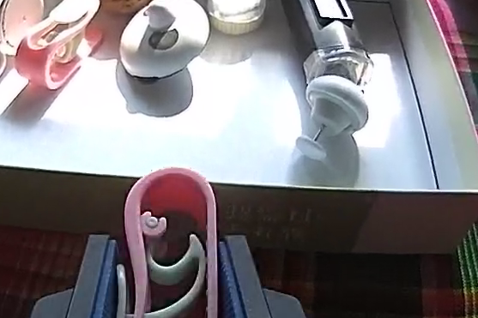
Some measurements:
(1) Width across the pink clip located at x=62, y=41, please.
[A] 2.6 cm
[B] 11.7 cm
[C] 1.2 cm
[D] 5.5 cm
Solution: A
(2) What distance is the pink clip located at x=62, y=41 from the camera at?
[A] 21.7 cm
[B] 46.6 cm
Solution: A
